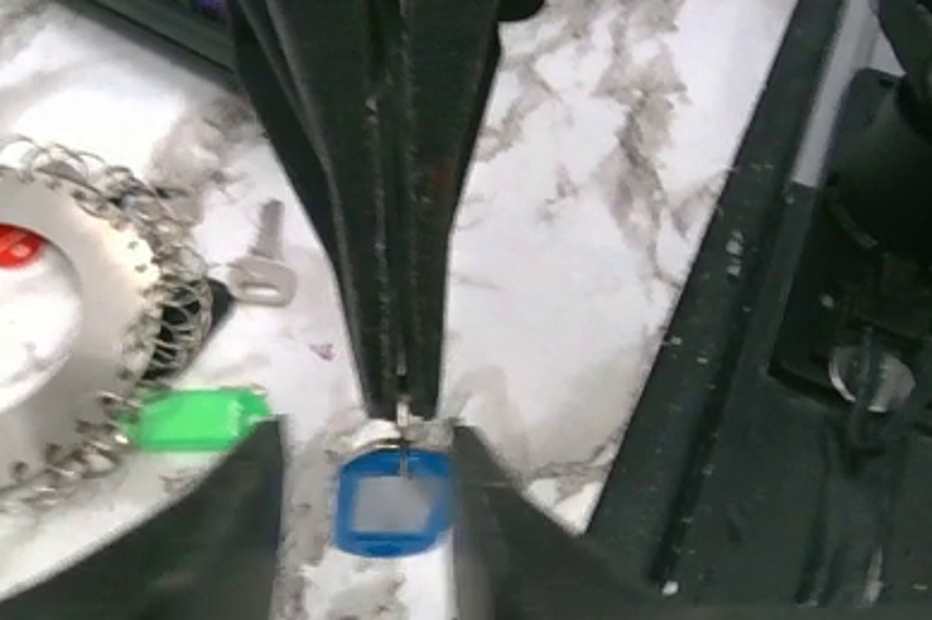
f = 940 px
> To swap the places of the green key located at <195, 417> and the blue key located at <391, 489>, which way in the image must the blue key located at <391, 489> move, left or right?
Left.
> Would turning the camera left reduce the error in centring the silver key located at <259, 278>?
Yes.
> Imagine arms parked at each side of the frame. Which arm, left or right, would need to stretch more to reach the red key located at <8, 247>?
Right.
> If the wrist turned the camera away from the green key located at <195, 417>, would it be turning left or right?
Right.
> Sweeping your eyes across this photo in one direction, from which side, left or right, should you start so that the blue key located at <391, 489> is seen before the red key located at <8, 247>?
Right.
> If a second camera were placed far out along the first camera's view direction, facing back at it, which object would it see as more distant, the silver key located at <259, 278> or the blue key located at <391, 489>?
The blue key.
